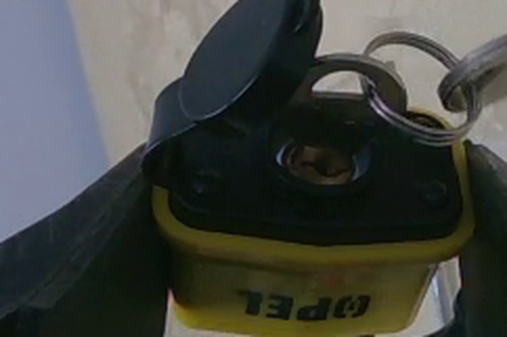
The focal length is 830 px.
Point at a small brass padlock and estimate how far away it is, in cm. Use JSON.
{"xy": [306, 220], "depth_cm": 12.7}
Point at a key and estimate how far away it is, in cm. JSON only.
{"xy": [499, 63], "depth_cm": 14.9}
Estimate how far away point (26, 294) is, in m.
0.081
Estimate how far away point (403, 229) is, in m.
0.129
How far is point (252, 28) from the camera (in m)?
0.133
